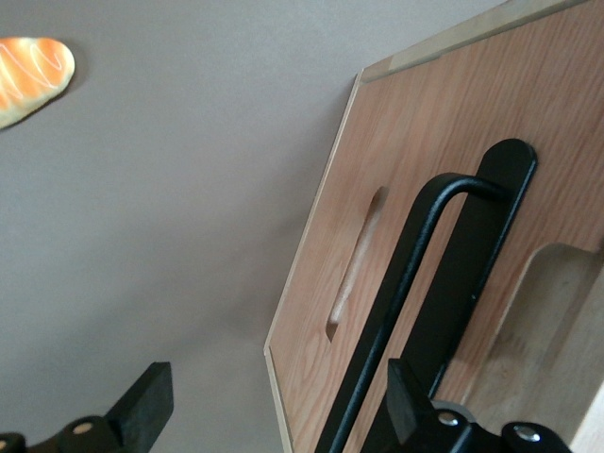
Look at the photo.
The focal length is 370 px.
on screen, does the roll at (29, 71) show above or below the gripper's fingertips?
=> above
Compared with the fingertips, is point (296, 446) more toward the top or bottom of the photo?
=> bottom
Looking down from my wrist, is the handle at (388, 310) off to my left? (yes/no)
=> no
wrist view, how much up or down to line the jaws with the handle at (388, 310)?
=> 22 mm up
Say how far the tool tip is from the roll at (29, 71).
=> 308 mm
